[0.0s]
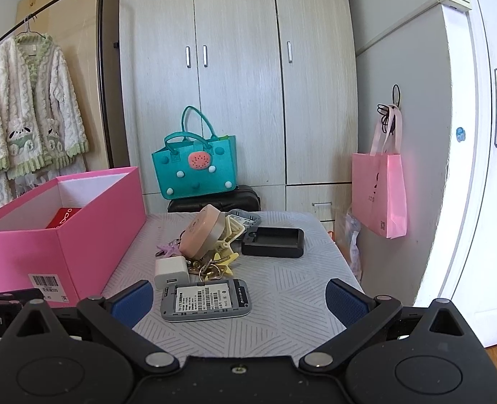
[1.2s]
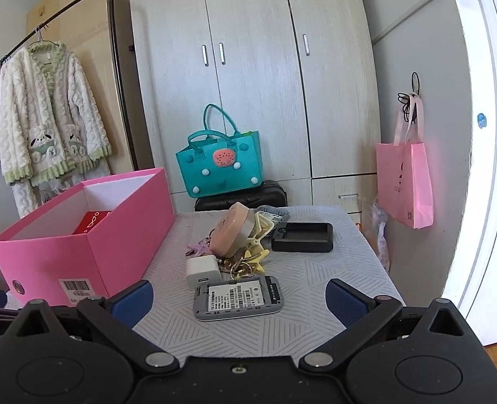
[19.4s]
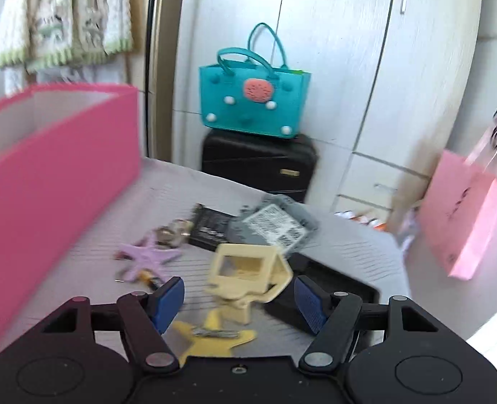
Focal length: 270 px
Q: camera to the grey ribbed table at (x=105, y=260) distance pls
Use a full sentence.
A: The camera sees the grey ribbed table at (x=105, y=260) at a depth of 20.4 cm.
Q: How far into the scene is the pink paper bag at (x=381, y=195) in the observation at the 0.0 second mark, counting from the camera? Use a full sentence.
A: The distance between the lens and the pink paper bag at (x=381, y=195) in the observation at the 0.0 second mark is 79.8 cm.
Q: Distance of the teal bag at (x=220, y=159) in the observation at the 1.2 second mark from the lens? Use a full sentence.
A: The estimated depth of the teal bag at (x=220, y=159) in the observation at the 1.2 second mark from the camera is 99.7 cm.
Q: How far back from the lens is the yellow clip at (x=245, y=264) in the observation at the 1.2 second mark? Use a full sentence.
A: Measured from the camera, the yellow clip at (x=245, y=264) in the observation at the 1.2 second mark is 34.6 cm away.
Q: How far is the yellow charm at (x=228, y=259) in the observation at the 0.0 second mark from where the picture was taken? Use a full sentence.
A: Relative to the camera, the yellow charm at (x=228, y=259) in the observation at the 0.0 second mark sits at a depth of 35.1 cm.
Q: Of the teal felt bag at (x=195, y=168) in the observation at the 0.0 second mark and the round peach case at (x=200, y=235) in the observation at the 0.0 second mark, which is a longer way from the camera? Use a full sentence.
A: Comparing the teal felt bag at (x=195, y=168) in the observation at the 0.0 second mark with the round peach case at (x=200, y=235) in the observation at the 0.0 second mark, the object at greater depth is the teal felt bag.
